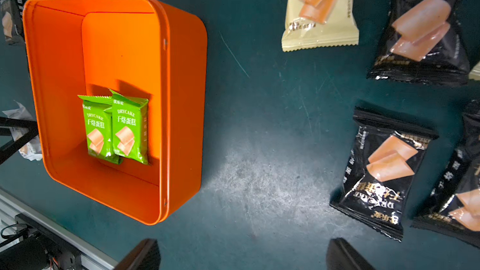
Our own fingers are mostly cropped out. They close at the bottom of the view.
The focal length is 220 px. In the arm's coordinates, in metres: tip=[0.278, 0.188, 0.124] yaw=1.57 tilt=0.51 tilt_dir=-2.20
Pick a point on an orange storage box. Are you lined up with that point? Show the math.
Orange storage box: pixel (127, 44)
Going straight down, the gripper lands at: (293, 170)
Gap right in the image ~ -0.195 m
Gap up in the image ~ 0.116 m
Image right, in the arm's axes = (cos(yaw), sin(yaw)) = (cos(1.57), sin(1.57)) = (0.001, 1.000)
Image up, in the arm's axes = (-sin(yaw), cos(yaw)) = (-1.000, 0.001)
Move = gap right * image right + gap up * image up = -0.195 * (0.001, 1.000) + 0.116 * (-1.000, 0.001) = (-0.116, -0.195) m
Target = tip + move = (0.278, 0.188) + (-0.116, -0.195) = (0.162, -0.007) m
Length of the move = sqrt((-0.116)**2 + (-0.195)**2) = 0.227 m
Lined up (within 0.02 m)? 0.227 >= 0.02, so no
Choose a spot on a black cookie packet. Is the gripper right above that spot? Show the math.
Black cookie packet: pixel (391, 144)
Going straight down, the gripper lands at: (293, 170)
Gap right in the image ~ 0.068 m
Gap up in the image ~ 0.034 m
Image right, in the arm's axes = (cos(yaw), sin(yaw)) = (cos(1.57), sin(1.57)) = (0.001, 1.000)
Image up, in the arm's axes = (-sin(yaw), cos(yaw)) = (-1.000, 0.001)
Move = gap right * image right + gap up * image up = 0.068 * (0.001, 1.000) + 0.034 * (-1.000, 0.001) = (-0.034, 0.068) m
Target = tip + move = (0.278, 0.188) + (-0.034, 0.068) = (0.244, 0.256) m
Length of the move = sqrt((-0.034)**2 + 0.068**2) = 0.076 m
Lined up (within 0.02 m)? 0.076 >= 0.02, so no
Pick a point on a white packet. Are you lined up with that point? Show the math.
White packet: pixel (32, 152)
Going straight down, the gripper lands at: (293, 170)
Gap right in the image ~ -0.375 m
Gap up in the image ~ -0.019 m (as if seen from straight overhead; perspective puts the point's pixel above the landing spot)
Image right, in the arm's axes = (cos(yaw), sin(yaw)) = (cos(1.57), sin(1.57)) = (0.001, 1.000)
Image up, in the arm's axes = (-sin(yaw), cos(yaw)) = (-1.000, 0.001)
Move = gap right * image right + gap up * image up = -0.375 * (0.001, 1.000) + (-0.019) * (-1.000, 0.001) = (0.019, -0.375) m
Target = tip + move = (0.278, 0.188) + (0.019, -0.375) = (0.297, -0.187) m
Length of the move = sqrt(0.019**2 + (-0.375)**2) = 0.375 m
Lined up (within 0.02 m)? 0.375 >= 0.02, so no
